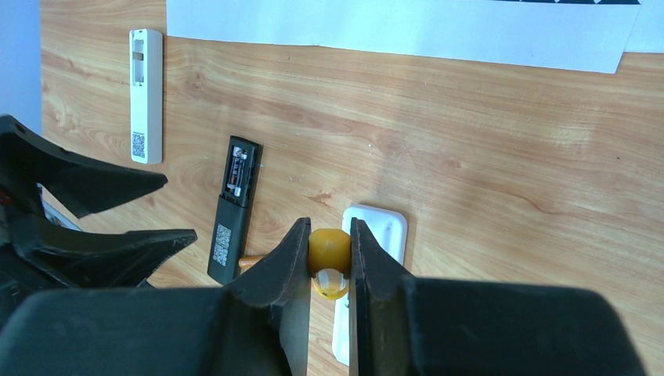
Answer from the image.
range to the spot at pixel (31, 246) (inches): 6.7
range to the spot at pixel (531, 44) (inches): 7.6
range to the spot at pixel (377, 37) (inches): 9.6
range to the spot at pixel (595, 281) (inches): 7.5
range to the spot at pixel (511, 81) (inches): 8.0
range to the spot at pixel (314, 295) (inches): 11.9
